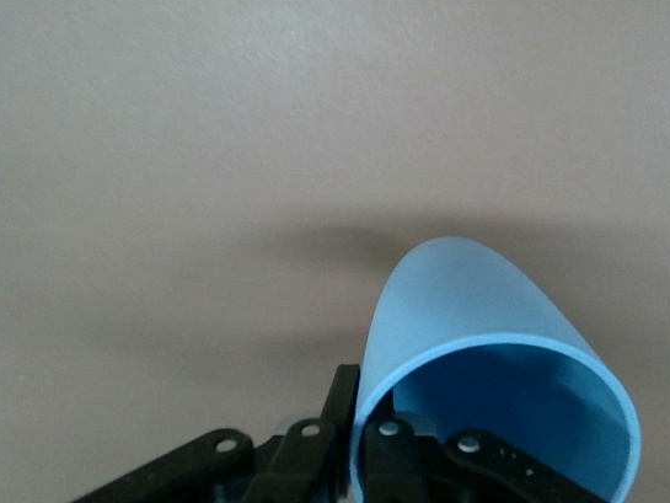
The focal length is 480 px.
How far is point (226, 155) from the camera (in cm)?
25.1
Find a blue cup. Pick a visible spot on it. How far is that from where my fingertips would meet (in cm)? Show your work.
Where the fingertips would meet: pixel (362, 393), depth ≈ 16.4 cm
Blue cup: pixel (439, 349), depth ≈ 12.0 cm
Ahead = object depth - fingertip depth = 12.0 - 16.4 = -4.4 cm
Right of the fingertips ≈ 2.2 cm
Down from the fingertips ≈ -2.8 cm
Distance = sqrt(ahead^2 + right^2 + down^2) = sqrt((-4.4)^2 + 2.2^2 + (-2.8)^2) = 5.7 cm
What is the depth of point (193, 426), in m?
0.28
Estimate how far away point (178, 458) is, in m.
0.11
